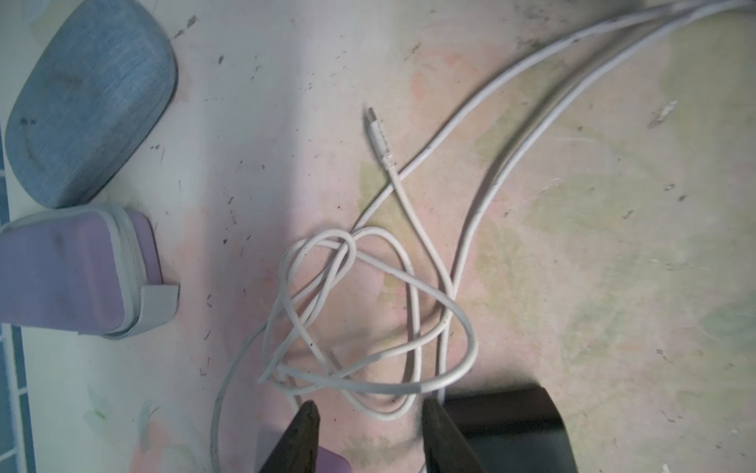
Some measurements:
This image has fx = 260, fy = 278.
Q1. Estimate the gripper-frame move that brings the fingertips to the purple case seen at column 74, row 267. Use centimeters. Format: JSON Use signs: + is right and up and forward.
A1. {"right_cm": -17, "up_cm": 1, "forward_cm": 7}

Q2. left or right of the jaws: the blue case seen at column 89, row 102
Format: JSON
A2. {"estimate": "left"}

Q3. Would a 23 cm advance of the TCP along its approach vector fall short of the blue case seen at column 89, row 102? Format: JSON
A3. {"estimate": false}

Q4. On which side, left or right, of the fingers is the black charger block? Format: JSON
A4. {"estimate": "right"}

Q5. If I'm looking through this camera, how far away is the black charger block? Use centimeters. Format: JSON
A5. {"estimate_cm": 12}

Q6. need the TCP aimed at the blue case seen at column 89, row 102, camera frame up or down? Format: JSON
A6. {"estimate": "up"}

